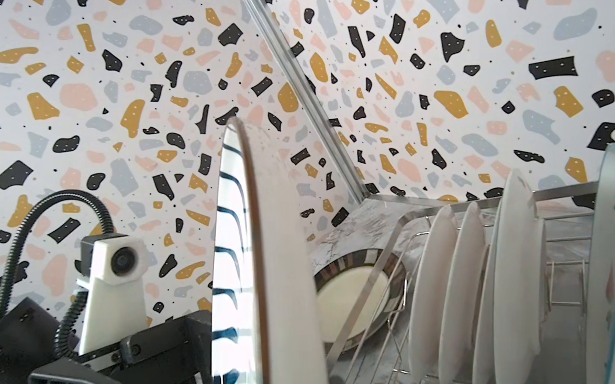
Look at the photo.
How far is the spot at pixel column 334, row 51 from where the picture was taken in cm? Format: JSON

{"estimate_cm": 73.3}

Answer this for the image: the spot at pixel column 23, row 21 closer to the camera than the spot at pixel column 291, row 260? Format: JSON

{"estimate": false}

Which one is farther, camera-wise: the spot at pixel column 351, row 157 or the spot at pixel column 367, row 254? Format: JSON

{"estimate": "spot at pixel column 351, row 157"}

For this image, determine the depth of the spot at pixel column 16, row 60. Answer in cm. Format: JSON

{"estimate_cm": 64.2}

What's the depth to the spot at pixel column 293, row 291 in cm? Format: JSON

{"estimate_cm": 6.7}

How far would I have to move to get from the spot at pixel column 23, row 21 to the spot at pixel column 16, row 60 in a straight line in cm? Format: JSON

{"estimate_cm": 7.0}

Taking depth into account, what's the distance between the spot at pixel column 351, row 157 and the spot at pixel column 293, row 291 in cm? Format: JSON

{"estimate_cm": 86.8}

